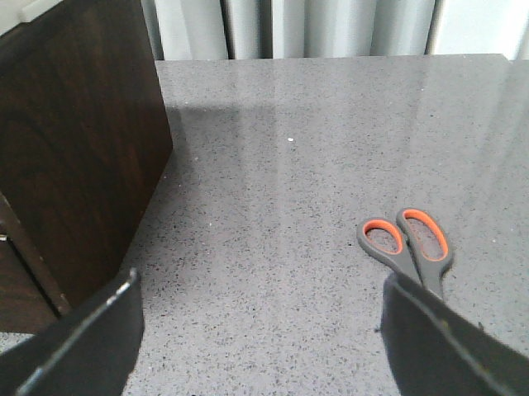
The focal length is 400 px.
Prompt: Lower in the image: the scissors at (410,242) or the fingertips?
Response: The fingertips.

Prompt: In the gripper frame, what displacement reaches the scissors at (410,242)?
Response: 12.9 centimeters right, then 10.0 centimeters down, then 22.1 centimeters forward.

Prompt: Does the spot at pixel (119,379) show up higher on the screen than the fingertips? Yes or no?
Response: No.

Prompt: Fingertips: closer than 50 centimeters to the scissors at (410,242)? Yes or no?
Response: Yes.

